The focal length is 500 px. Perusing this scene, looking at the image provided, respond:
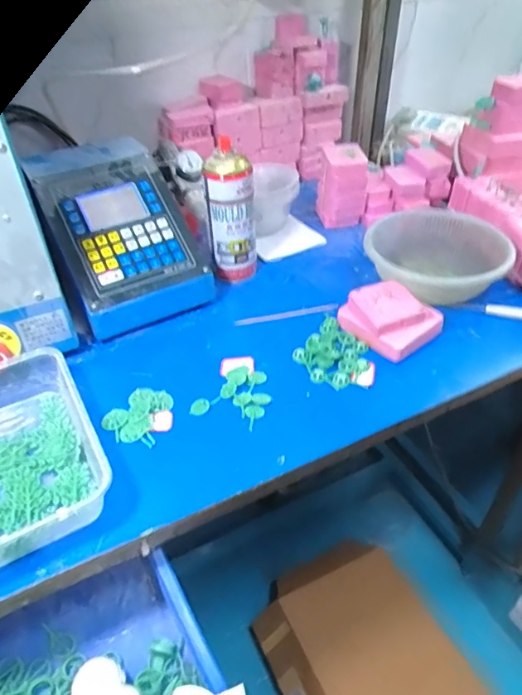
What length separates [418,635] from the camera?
3.364 ft

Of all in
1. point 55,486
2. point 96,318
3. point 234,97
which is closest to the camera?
point 55,486

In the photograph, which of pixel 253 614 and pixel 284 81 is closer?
pixel 284 81

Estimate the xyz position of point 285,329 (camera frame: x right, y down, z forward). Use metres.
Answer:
(0.031, -0.022, 0.626)

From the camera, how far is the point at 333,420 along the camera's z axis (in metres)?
0.52

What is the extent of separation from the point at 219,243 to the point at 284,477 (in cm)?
33.7

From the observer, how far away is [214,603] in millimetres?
1100

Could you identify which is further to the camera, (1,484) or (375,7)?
(375,7)

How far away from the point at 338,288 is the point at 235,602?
0.78 metres

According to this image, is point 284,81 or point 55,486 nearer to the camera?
point 55,486

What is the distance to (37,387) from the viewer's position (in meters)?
0.56

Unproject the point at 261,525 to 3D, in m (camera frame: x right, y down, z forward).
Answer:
(0.001, 0.412, 1.157)

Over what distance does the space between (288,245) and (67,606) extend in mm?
597

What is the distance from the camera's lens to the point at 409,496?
1203 mm

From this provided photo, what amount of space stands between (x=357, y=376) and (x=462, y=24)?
93.2 cm

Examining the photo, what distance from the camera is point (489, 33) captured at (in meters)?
1.11

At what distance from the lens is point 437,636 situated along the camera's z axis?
40.26 inches

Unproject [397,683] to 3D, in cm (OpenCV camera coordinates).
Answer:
(26.9, 66.4, 99.1)

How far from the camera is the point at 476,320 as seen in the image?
24.84 inches

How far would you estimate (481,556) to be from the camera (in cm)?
110.0

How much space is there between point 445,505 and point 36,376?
3.124 ft

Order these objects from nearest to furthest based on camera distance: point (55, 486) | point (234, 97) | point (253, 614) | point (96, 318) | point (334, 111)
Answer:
1. point (55, 486)
2. point (96, 318)
3. point (234, 97)
4. point (334, 111)
5. point (253, 614)

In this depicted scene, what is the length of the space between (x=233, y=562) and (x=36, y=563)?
0.79 m
